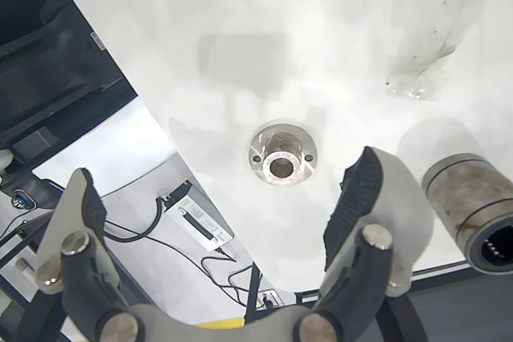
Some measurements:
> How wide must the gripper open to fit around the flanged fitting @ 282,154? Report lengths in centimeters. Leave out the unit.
5.7
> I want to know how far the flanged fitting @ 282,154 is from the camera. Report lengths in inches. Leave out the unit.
8.0
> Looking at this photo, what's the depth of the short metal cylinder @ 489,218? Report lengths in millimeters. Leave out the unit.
139
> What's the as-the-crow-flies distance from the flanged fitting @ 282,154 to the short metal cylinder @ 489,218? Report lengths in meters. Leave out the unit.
0.132
